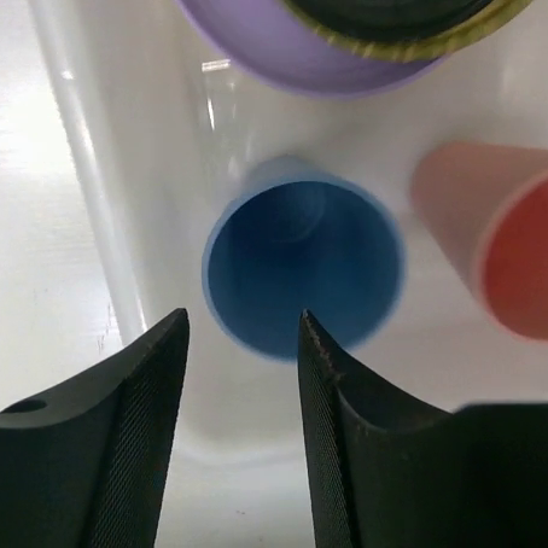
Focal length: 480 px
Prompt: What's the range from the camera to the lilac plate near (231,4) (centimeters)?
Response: Roughly 25.2 centimetres.

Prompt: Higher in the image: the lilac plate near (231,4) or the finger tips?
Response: The lilac plate near (231,4).

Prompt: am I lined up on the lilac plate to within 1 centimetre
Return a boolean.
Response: False

